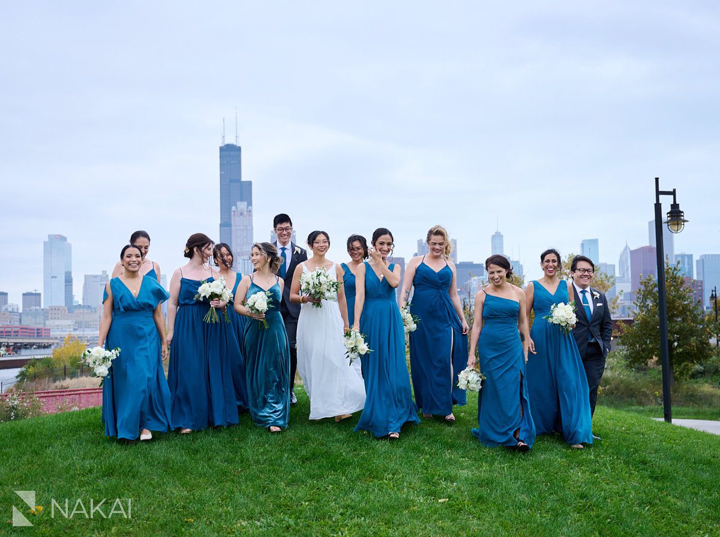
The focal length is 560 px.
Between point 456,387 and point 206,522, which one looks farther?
point 456,387

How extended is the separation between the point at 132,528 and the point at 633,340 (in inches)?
1038

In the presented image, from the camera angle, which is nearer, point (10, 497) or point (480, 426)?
point (10, 497)

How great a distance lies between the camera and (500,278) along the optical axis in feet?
25.0

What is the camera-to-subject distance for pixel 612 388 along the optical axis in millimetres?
28609

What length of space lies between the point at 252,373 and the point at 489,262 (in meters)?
3.76

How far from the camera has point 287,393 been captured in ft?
27.0

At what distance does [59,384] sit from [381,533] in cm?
4010

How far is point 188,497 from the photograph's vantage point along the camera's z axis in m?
5.77

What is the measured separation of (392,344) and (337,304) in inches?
56.0

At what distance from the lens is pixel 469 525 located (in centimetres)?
552

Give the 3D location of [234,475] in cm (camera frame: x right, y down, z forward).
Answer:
(-143, 235, 635)

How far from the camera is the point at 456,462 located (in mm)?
6973

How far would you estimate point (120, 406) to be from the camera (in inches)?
290

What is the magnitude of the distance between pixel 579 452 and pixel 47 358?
2281 inches

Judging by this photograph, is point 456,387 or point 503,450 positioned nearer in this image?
point 503,450

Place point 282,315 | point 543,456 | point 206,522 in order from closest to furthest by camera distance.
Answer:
1. point 206,522
2. point 543,456
3. point 282,315

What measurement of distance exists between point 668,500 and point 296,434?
15.3 feet

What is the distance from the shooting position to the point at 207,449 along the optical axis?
7.09 metres

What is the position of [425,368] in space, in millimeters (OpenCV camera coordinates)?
(1031, 1567, 8750)

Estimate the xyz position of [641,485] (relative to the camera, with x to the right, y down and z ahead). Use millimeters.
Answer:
(3416, 2636, 6777)

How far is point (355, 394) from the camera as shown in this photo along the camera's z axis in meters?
8.69

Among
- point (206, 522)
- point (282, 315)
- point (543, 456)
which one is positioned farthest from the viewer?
point (282, 315)
